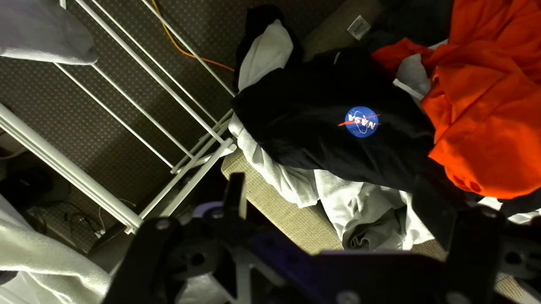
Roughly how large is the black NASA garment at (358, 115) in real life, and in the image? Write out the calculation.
Real size ≈ 37.1 cm
Edge pixels: (245, 88), (433, 133)
Size in the image = √((433 − 245)² + (133 − 88)²) = 193 px
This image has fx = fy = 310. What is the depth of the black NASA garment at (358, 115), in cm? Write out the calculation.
Distance from the camera = focal length × real size ÷ size in the image = 310 × 37.1 ÷ 193 = 59.6 cm
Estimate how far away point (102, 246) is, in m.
1.099
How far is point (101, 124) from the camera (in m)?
1.392
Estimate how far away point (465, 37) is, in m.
0.576
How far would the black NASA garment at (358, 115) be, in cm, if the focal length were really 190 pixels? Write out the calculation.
Distance from the camera = focal length × real size ÷ size in the image = 190 × 37.1 ÷ 193 = 36.5 cm
